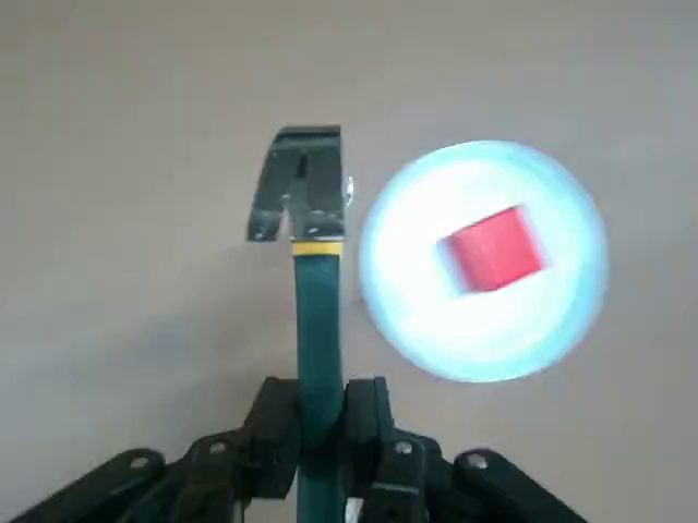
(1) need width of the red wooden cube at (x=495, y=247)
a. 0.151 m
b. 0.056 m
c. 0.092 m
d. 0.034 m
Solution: b
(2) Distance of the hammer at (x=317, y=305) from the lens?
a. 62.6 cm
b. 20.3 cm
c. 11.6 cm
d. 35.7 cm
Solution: c
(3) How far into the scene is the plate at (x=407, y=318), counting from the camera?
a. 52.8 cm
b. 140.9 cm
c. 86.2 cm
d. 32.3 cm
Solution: d
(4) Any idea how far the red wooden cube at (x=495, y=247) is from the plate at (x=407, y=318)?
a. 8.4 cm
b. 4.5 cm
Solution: a
